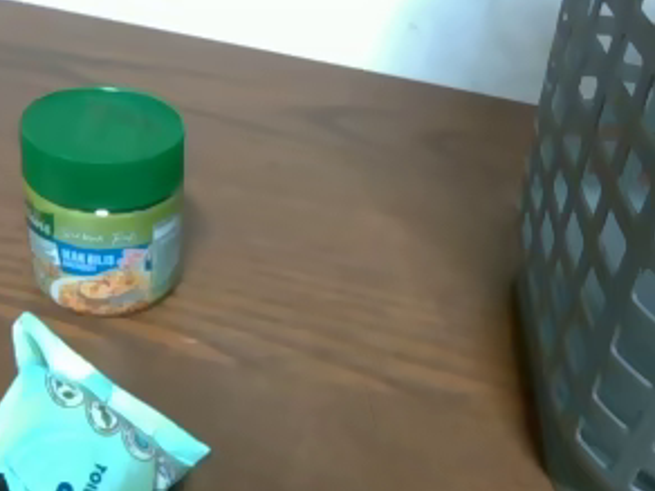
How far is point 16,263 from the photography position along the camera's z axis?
0.36m

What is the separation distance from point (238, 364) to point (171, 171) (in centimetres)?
9.0

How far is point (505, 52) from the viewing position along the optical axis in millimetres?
592

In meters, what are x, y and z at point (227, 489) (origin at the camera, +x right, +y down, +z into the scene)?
(-0.038, 0.093, 0.277)

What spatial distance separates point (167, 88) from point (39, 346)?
31.7 centimetres

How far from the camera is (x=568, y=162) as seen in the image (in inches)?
11.47

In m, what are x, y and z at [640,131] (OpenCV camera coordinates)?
(0.094, -0.034, 0.213)

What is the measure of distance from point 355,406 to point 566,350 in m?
0.10

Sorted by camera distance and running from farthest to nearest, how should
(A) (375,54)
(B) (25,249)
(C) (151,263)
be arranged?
(A) (375,54)
(B) (25,249)
(C) (151,263)

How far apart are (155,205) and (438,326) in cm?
15.3

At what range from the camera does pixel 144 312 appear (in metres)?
0.34

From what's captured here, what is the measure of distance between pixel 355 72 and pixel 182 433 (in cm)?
39.9

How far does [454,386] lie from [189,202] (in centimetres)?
18.4

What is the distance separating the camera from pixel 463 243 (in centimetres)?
43.3

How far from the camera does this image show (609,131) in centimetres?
24.8

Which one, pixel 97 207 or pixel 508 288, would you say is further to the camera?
pixel 508 288

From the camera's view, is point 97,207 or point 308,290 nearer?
point 97,207

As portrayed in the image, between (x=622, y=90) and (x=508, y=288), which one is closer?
(x=622, y=90)

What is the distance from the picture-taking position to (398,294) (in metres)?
0.39

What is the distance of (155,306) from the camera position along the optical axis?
13.73 inches

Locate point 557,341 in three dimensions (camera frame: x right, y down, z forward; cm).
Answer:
(9.3, 3.9, 29.0)

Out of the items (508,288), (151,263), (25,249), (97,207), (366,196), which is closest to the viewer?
(97,207)

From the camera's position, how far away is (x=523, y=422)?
0.33 metres
